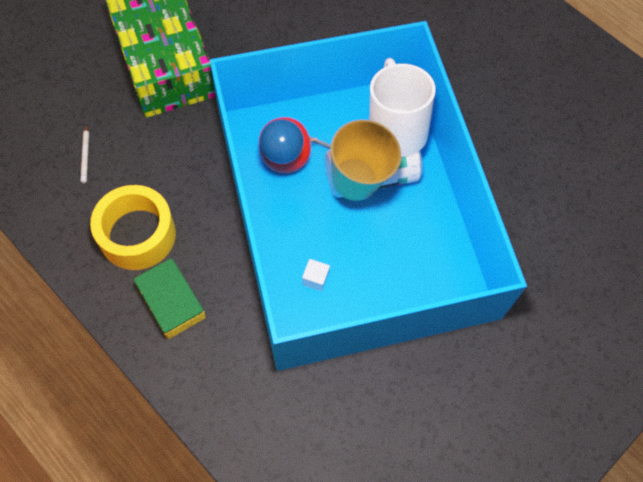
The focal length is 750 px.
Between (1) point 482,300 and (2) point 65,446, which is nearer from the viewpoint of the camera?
(1) point 482,300

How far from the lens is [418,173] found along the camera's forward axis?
1.012 meters

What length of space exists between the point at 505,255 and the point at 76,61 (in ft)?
2.290

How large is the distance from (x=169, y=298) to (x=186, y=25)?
15.84 inches

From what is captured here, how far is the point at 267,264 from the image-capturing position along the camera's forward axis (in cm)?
100.0

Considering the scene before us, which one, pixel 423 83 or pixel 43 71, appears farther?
pixel 43 71

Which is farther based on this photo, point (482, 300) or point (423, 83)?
point (423, 83)

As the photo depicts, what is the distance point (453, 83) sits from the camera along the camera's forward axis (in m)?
1.133

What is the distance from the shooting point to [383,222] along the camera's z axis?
103.0cm

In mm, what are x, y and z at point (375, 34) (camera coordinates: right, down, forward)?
(74, -282, 1020)

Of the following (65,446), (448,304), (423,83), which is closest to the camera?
(448,304)

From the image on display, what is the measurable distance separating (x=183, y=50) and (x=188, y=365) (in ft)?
1.449

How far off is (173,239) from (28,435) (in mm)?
925

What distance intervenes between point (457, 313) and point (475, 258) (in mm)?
132

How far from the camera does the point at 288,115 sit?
1.098 meters

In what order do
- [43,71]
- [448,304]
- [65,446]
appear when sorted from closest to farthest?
[448,304], [43,71], [65,446]

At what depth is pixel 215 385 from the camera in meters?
0.934

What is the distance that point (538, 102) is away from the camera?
1123 millimetres

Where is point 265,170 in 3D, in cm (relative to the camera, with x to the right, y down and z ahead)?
(-7.9, -9.9, 105.9)

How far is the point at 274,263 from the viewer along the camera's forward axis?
100.1 cm

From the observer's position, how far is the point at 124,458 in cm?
166.4

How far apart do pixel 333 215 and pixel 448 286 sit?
184mm

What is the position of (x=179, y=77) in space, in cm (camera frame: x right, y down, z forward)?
(-19.7, -22.8, 104.2)
